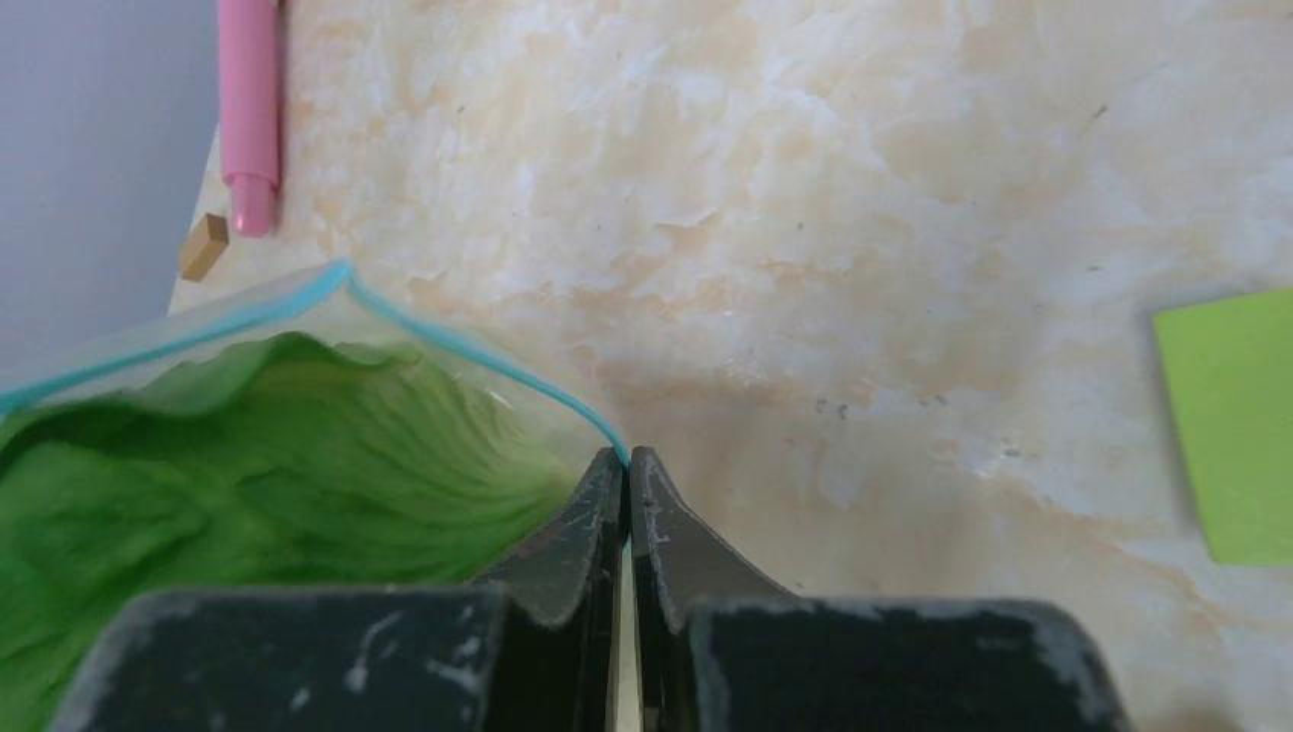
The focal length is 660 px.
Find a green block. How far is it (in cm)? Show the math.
Pixel: (1223, 339)
Edge pixels: (1223, 301), (1223, 561)
Size in the image = 561 - 301 = 260 px
True size ~ 5.4 cm
Depth = focal length * true size / size in the image = 660 * 5.4 / 260 = 13.7 cm
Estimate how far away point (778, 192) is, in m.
0.220
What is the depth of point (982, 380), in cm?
17.7
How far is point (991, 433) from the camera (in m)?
0.174
